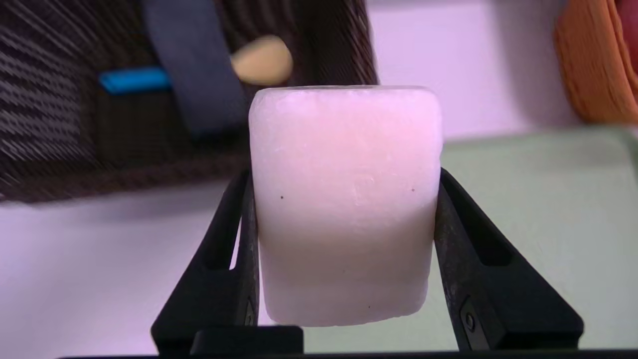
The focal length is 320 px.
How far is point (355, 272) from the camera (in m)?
0.12
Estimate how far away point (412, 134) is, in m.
0.11
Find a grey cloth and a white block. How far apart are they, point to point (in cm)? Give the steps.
Grey cloth: pixel (182, 20), depth: about 28.6 cm
White block: pixel (346, 141), depth: about 10.6 cm
Offset across the image: about 18.5 cm
Depth offset = 28.6 - 10.6 = 18.0 cm
Straight-line distance = sqrt(offset across the image^2 + depth offset^2) = sqrt(18.5^2 + 18.0^2) = 25.8 cm
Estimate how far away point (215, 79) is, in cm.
29.0
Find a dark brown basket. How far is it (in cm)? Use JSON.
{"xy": [91, 143], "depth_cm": 31.1}
